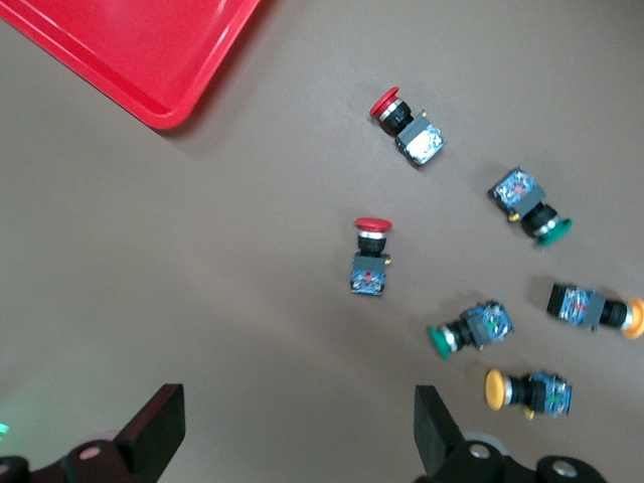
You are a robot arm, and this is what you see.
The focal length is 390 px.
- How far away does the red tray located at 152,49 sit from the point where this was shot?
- 43.2 centimetres
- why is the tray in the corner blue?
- it's not blue, the tray in the corner is red.
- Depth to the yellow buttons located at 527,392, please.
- 39.5 centimetres
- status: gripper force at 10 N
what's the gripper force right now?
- the gripper force is 10 N.
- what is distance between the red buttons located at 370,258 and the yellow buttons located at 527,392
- 21.1 centimetres
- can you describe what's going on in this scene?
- several push buttons with coloured caps are scattered on a plain greyish surface, mostly towards the right. part of a tray shows in the top left corner, and two dark gripper fingers reach in from the bottom edge.
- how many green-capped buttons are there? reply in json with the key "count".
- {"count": 2}
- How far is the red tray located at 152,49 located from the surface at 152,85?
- 3.8 centimetres
